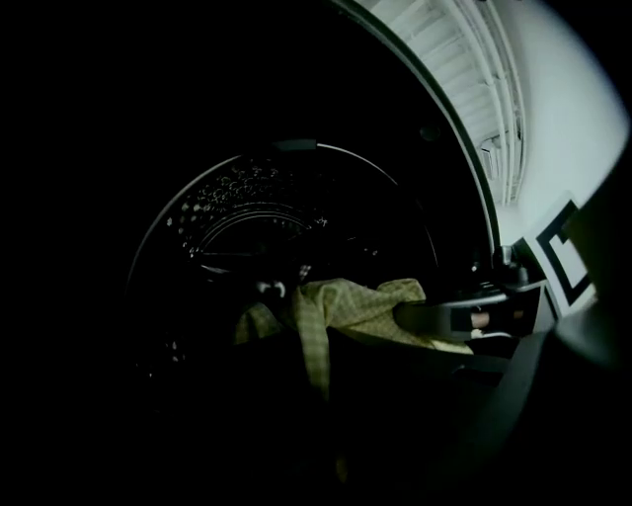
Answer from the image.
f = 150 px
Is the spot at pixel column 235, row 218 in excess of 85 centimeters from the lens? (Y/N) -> N.
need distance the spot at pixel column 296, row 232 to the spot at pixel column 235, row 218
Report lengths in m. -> ~0.197 meters
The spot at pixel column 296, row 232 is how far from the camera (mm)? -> I'd estimate 491 millimeters.
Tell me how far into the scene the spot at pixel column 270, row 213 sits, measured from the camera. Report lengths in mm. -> Its depth is about 450 millimeters.
